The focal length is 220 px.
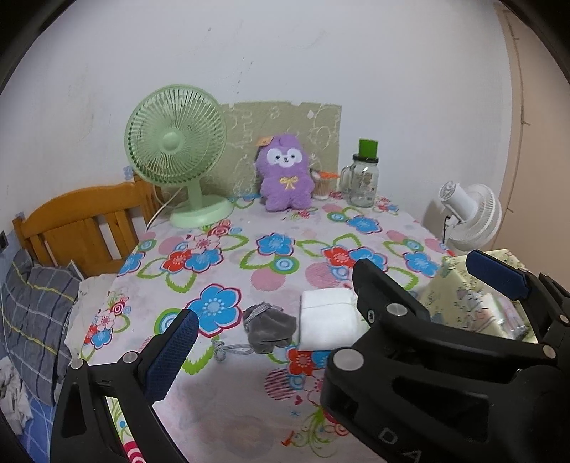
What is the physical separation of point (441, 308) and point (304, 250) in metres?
0.256

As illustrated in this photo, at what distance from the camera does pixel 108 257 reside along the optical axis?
0.641 metres

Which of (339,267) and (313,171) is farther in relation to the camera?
(313,171)

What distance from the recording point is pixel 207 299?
0.299 metres

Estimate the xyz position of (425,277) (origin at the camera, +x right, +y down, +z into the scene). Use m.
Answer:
(0.246, 0.050, 0.332)

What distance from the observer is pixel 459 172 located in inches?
28.26

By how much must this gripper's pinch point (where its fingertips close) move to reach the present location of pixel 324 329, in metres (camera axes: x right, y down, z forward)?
(0.042, 0.057, 0.105)

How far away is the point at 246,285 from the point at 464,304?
0.294 m

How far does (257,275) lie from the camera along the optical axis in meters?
0.344

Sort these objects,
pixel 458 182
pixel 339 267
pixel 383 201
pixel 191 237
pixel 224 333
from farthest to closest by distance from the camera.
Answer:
1. pixel 458 182
2. pixel 383 201
3. pixel 191 237
4. pixel 339 267
5. pixel 224 333

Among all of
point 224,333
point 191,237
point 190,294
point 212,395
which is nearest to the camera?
point 212,395

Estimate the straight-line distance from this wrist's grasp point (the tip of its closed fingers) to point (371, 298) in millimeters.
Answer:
60

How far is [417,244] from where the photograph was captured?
1.378 feet

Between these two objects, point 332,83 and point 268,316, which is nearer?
point 268,316

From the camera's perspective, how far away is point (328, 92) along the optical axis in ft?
1.691

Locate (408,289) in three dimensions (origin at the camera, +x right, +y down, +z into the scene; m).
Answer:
(0.195, 0.065, 0.310)

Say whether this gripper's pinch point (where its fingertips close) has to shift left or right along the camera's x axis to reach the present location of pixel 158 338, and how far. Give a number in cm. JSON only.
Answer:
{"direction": "left", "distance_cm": 5.5}

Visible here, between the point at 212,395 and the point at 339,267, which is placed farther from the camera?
the point at 339,267

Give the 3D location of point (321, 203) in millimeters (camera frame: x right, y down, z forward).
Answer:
(96, -125, 594)

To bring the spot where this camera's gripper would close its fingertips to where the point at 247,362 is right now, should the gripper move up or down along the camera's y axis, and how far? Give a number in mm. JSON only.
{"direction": "down", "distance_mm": 92}

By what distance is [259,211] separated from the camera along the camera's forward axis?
55.5 centimetres

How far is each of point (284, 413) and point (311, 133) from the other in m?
0.654

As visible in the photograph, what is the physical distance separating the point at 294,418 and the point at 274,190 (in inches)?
18.62

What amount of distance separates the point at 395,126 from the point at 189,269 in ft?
2.435

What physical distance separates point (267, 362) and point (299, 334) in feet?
0.176

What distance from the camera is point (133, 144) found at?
0.320 m

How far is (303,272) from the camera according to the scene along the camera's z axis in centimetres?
35.1
